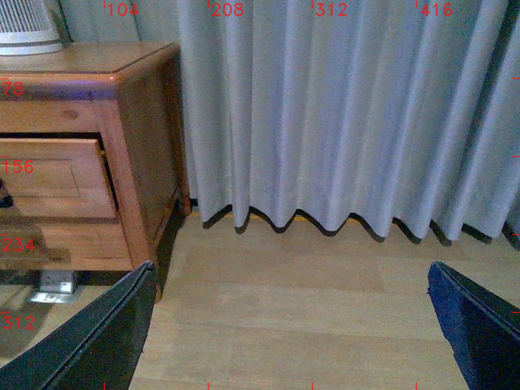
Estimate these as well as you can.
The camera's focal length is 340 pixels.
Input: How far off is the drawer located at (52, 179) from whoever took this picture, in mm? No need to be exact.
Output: 570 millimetres.
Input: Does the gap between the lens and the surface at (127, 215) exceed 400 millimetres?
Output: Yes.
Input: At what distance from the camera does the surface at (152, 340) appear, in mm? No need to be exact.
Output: 687 millimetres.
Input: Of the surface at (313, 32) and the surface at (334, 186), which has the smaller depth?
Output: The surface at (313, 32).
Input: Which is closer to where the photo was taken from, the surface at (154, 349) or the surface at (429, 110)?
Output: The surface at (154, 349).
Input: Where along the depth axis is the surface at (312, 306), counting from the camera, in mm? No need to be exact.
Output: 764 millimetres.
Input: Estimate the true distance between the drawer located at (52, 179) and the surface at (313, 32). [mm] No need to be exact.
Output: 587 millimetres.
